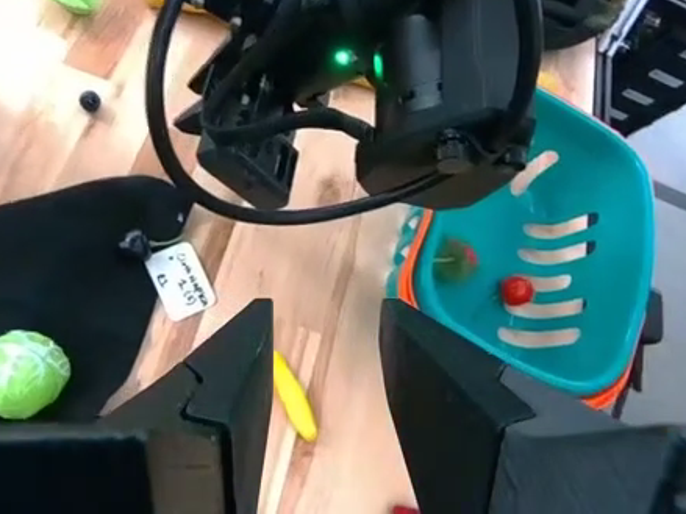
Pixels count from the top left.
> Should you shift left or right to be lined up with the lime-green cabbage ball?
left
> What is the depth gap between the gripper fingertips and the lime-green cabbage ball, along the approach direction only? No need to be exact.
roughly 14 centimetres
